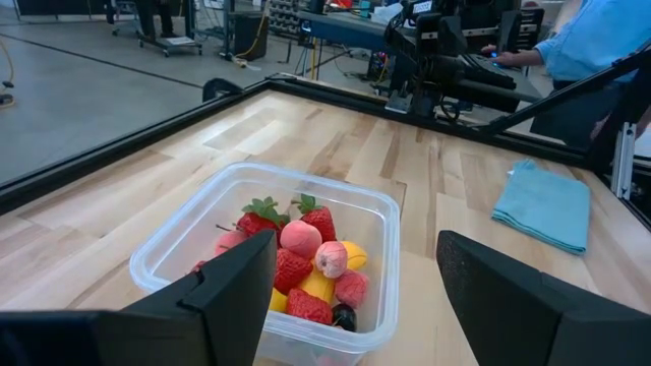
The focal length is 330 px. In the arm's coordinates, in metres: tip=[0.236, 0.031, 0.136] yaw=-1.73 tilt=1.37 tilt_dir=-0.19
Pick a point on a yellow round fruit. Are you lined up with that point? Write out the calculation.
Yellow round fruit: pixel (358, 255)
Spot straight below the gripper: below the image
Gap right in the image: about 0.040 m
Gap up in the image: about 0.152 m
Image right, in the arm's axes = (cos(yaw), sin(yaw)) = (cos(-1.73), sin(-1.73)) = (-0.159, -0.987)
Image up, in the arm's axes = (-sin(yaw), cos(yaw)) = (0.987, -0.159)
Move = gap right * image right + gap up * image up = 0.040 * (-0.159, -0.987) + 0.152 * (0.987, -0.159) = (0.144, -0.064) m
New position = tip + move = (0.236, 0.031) + (0.144, -0.064) = (0.380, -0.033) m
Length of the move = sqrt(0.144^2 + (-0.064)^2) = 0.158 m
Lined up (within 0.02 m)? 0.158 >= 0.02, so no
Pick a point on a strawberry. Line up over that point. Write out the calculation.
Strawberry: pixel (317, 217)
Spot straight below the gripper: below the image
Gap right in the image: about -0.004 m
Gap up in the image: about 0.175 m
Image right, in the arm's axes = (cos(yaw), sin(yaw)) = (cos(-1.73), sin(-1.73)) = (-0.159, -0.987)
Image up, in the arm's axes = (-sin(yaw), cos(yaw)) = (0.987, -0.159)
Move = gap right * image right + gap up * image up = -0.004 * (-0.159, -0.987) + 0.175 * (0.987, -0.159) = (0.173, -0.024) m
New position = tip + move = (0.236, 0.031) + (0.173, -0.024) = (0.409, 0.007) m
Length of the move = sqrt(0.173^2 + (-0.024)^2) = 0.175 m
Lined up already (within 0.02 m)? 0.175 >= 0.02, so no
